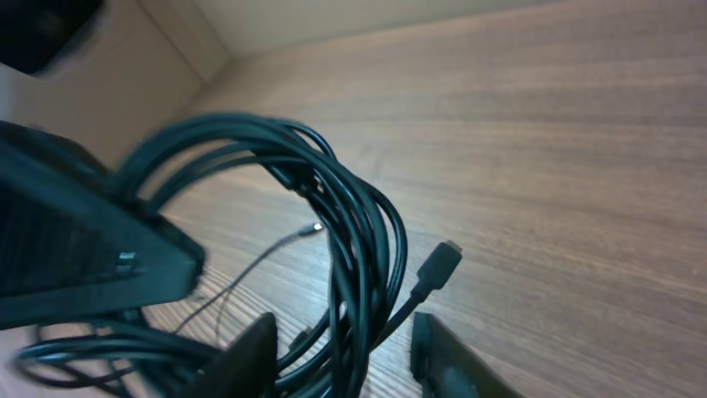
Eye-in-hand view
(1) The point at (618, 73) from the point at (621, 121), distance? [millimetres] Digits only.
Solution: 69
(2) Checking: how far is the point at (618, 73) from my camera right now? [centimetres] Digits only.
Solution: 35.1
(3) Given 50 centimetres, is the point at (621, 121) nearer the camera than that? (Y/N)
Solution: Y
